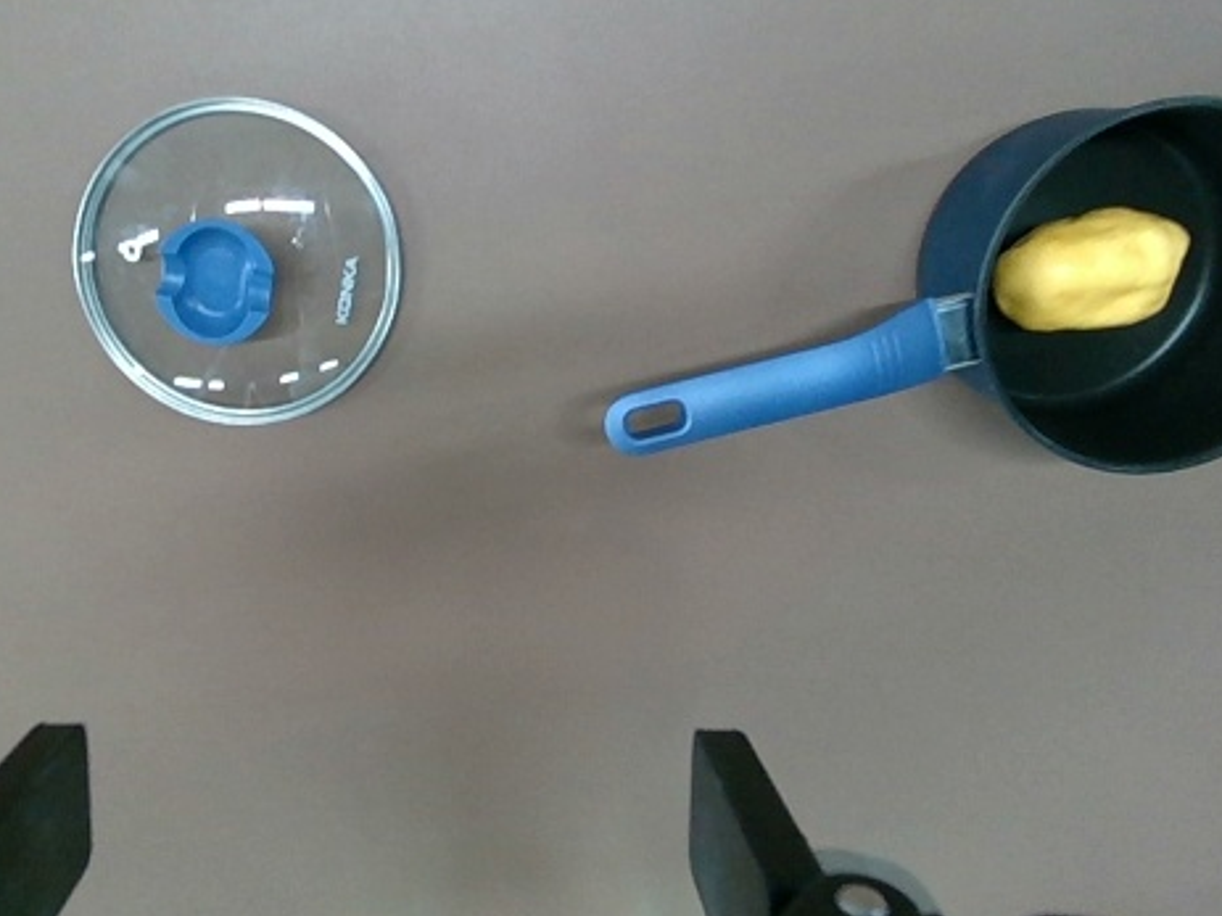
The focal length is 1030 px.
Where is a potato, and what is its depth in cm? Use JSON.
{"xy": [1093, 267], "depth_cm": 49.5}
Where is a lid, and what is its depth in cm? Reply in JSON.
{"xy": [315, 260], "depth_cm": 53.8}
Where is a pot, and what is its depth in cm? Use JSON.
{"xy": [1128, 434], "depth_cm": 50.9}
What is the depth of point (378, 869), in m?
0.630
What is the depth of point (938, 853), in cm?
61.6
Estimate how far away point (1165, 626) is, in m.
0.579
